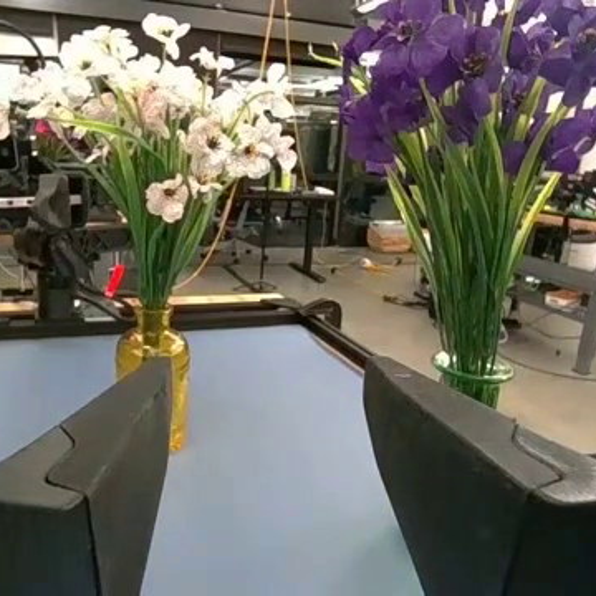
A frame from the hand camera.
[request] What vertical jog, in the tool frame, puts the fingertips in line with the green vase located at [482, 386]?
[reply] 11.1 centimeters down
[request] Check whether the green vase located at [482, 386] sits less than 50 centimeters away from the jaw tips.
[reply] Yes
